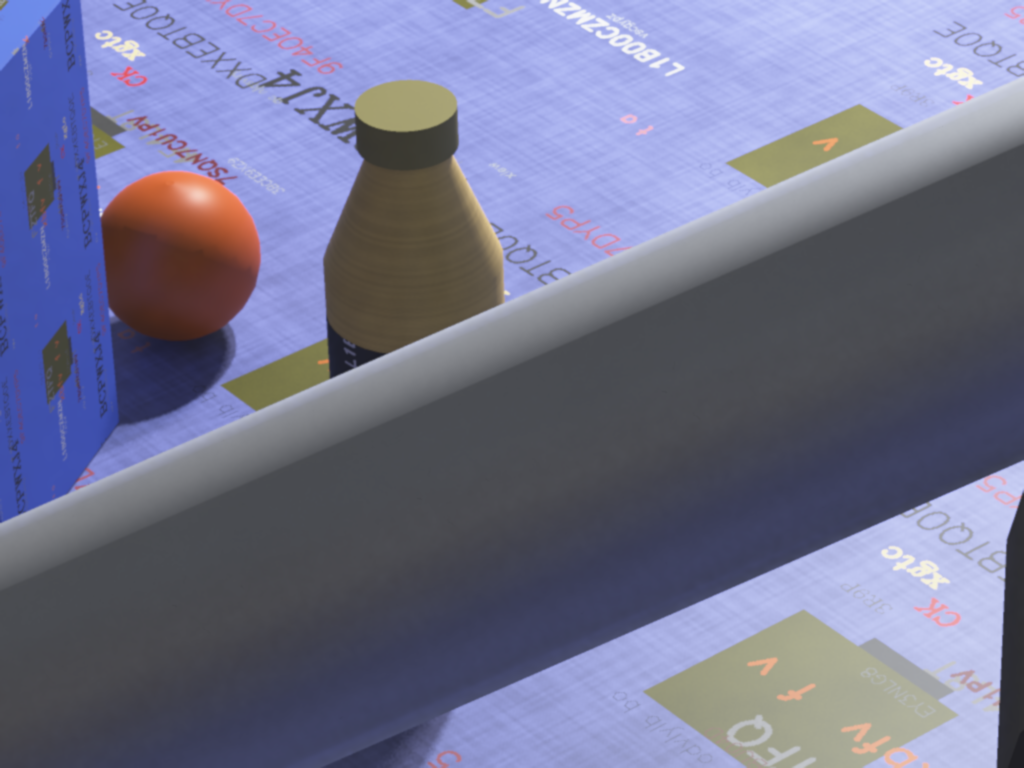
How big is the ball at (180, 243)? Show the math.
Actual size ≈ 5.6 cm
Edge pixels: (174, 171), (190, 339)
Size in the image = √((190 - 174)² + (339 - 171)²) = 169 px
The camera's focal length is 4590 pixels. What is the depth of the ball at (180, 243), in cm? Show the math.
Depth = focal length · actual size / size in the image = 4590 · 5.6 / 169 = 152.1 cm
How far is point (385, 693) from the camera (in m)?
0.968
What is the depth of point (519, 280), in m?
1.570
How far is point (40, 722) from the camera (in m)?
0.956
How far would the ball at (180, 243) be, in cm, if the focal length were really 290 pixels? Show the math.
Depth = focal length · actual size / size in the image = 290 · 5.6 / 169 = 9.6 cm
